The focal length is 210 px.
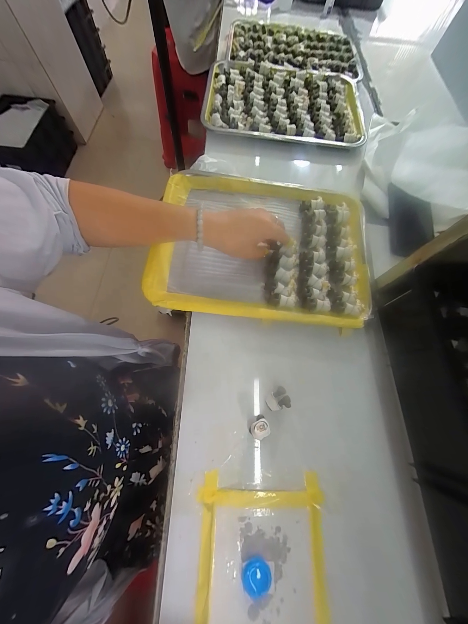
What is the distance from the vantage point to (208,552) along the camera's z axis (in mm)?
225

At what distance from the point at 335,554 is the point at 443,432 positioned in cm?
20.6

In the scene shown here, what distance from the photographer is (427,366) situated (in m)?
0.298

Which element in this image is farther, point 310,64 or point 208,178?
point 310,64

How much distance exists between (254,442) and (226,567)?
0.118 m

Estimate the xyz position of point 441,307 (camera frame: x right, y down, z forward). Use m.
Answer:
(0.262, -0.005, 0.266)

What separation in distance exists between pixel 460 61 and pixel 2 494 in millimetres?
1276

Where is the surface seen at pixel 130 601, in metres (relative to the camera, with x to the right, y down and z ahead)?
(-0.390, 1.088, 0.789)

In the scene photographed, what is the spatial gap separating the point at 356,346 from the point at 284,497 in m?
0.215

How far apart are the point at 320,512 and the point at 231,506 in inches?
4.02

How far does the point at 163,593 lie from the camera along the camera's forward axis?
0.216 metres

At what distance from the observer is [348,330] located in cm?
31.5

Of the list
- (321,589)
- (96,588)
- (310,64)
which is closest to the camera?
(321,589)

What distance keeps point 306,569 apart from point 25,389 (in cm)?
32.9

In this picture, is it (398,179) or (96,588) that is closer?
(96,588)

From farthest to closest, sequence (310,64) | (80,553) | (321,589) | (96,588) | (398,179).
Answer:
(310,64), (398,179), (96,588), (321,589), (80,553)

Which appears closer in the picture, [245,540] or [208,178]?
[245,540]

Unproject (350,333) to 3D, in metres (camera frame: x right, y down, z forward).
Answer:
(0.175, 0.032, 0.314)

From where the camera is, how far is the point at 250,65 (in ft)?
1.678

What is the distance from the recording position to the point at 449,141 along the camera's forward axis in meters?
0.462

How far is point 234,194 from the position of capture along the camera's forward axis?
0.393 metres

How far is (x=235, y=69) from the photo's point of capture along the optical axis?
0.486 meters

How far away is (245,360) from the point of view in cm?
30.1
